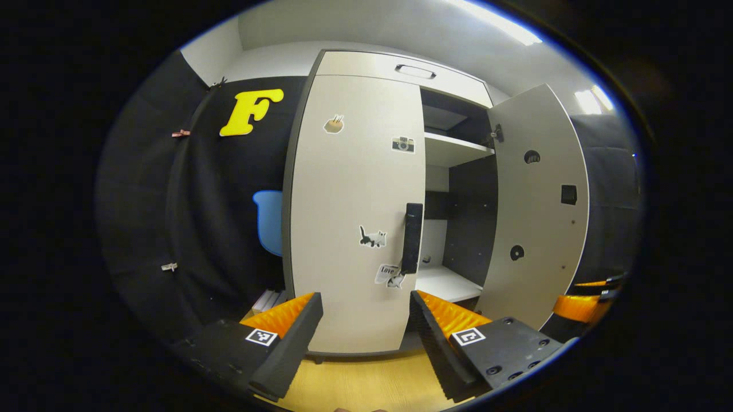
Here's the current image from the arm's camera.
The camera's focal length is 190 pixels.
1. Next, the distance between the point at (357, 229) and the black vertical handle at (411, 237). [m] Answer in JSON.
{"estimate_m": 0.096}
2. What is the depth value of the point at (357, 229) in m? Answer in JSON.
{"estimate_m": 0.323}
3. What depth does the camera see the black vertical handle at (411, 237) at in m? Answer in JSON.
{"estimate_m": 0.300}
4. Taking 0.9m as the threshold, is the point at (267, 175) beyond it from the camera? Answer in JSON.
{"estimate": false}
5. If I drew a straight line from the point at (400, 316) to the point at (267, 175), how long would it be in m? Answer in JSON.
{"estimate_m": 0.729}
